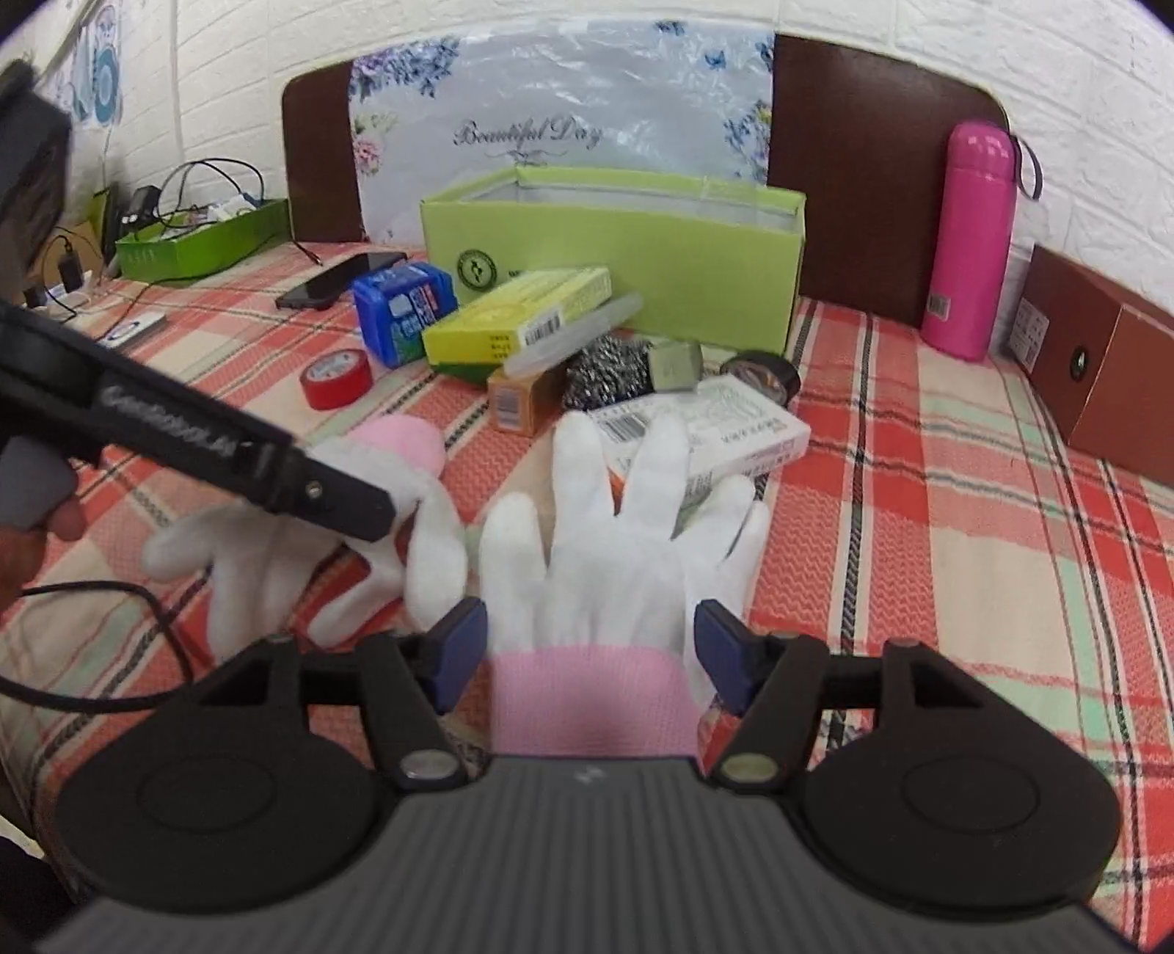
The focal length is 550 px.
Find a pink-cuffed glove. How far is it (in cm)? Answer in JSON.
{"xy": [596, 671], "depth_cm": 14.8}
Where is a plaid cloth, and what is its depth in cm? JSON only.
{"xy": [939, 514], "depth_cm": 23.7}
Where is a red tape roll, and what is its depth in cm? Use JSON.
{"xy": [336, 379], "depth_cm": 29.9}
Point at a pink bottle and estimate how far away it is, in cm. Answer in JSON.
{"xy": [984, 157], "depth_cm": 27.5}
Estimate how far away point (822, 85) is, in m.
0.338
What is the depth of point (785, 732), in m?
0.063
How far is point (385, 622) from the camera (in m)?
0.188
